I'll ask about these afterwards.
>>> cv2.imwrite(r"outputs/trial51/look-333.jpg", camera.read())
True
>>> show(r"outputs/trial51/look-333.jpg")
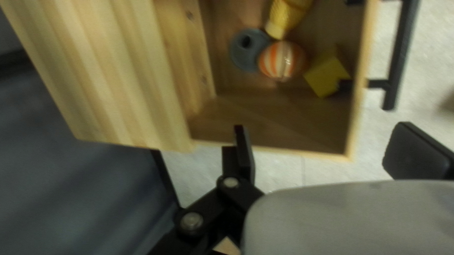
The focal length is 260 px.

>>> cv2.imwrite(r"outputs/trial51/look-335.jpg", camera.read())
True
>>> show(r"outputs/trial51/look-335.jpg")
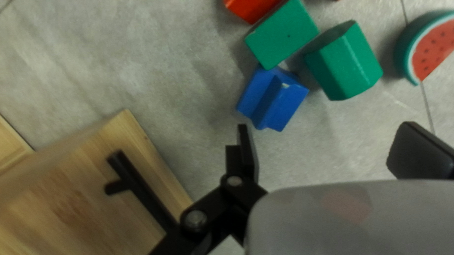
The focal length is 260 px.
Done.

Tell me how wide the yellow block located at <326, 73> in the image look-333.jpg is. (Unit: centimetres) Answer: 4.3 cm
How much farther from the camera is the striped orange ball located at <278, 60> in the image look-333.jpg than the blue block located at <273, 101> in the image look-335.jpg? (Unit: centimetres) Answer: 12.8 cm
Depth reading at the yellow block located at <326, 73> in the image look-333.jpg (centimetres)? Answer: 28.9 cm
